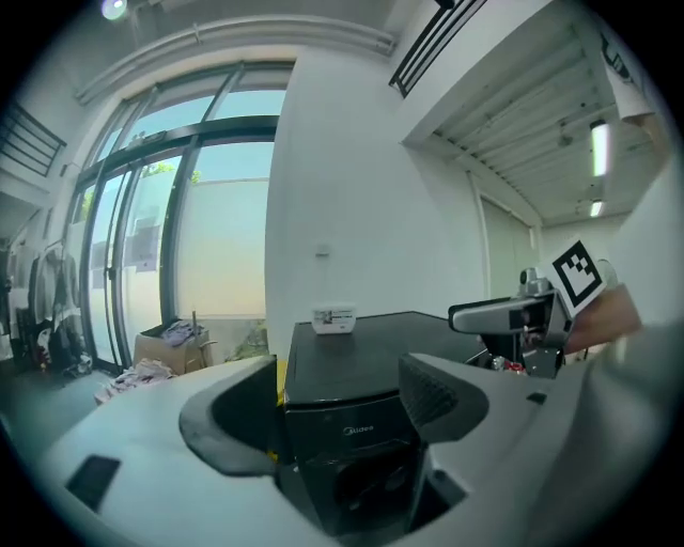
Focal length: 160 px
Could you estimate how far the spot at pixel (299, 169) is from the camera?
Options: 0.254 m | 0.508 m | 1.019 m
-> 1.019 m
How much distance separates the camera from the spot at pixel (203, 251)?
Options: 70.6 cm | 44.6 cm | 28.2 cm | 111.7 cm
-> 111.7 cm
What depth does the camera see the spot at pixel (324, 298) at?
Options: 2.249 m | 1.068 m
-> 1.068 m
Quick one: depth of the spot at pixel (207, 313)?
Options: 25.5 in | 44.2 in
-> 44.2 in
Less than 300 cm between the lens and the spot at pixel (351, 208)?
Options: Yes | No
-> Yes
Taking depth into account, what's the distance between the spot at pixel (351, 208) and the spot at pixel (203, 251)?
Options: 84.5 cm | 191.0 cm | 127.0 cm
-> 127.0 cm
